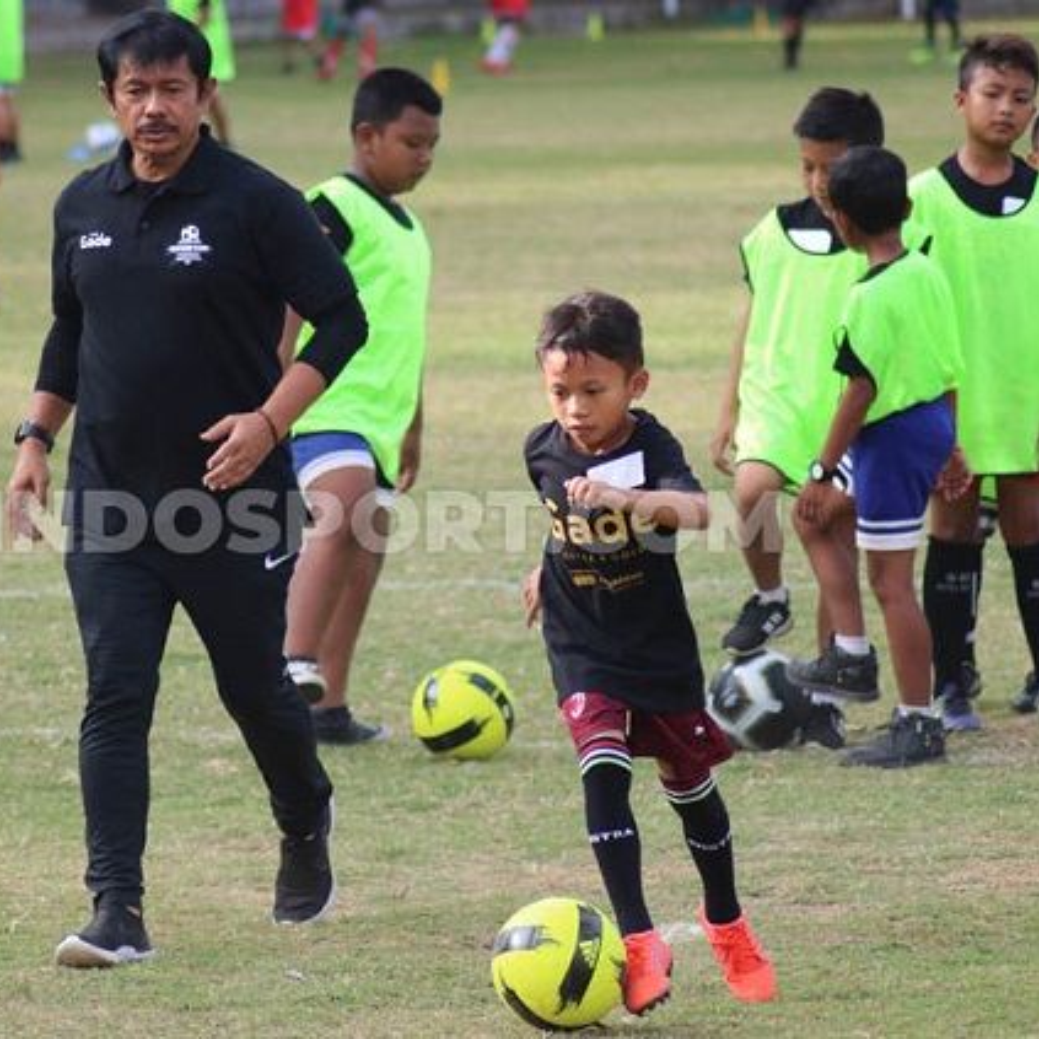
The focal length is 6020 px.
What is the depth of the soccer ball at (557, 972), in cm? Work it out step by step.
Endpoints: (490, 963), (625, 963)
Physical size ≈ 27.7 cm
Size in pixels = 625 − 490 = 135 px
Depth = focal length × physical size / size in pixels = 6020 × 27.7 / 135 = 1235.2 cm
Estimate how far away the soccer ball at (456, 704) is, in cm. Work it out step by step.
Endpoints: (409, 711), (515, 711)
Physical size ≈ 31.5 cm
Size in pixels = 515 − 409 = 106 px
Depth = focal length × physical size / size in pixels = 6020 × 31.5 / 106 = 1789.0 cm
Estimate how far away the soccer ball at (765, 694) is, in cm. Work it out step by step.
Endpoints: (707, 701), (811, 701)
Physical size ≈ 30.8 cm
Size in pixels = 811 − 707 = 104 px
Depth = focal length × physical size / size in pixels = 6020 × 30.8 / 104 = 1782.8 cm
